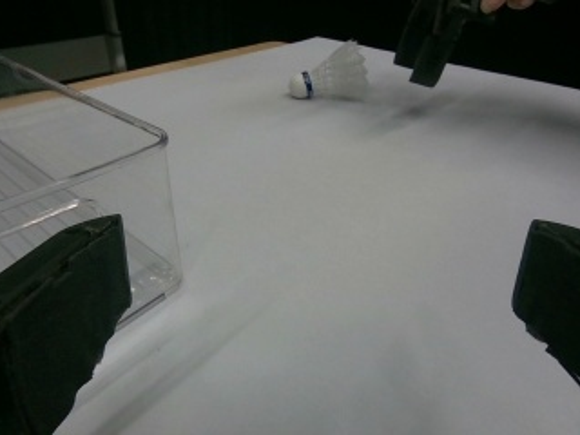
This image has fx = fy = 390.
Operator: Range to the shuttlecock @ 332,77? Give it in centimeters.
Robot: 44 centimeters
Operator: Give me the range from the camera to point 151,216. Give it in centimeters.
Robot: 16 centimeters
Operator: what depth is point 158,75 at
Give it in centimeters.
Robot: 48 centimeters
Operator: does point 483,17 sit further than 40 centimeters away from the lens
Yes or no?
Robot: No
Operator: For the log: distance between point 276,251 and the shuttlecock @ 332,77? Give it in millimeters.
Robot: 286 millimeters
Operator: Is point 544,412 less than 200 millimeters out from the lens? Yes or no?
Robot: Yes
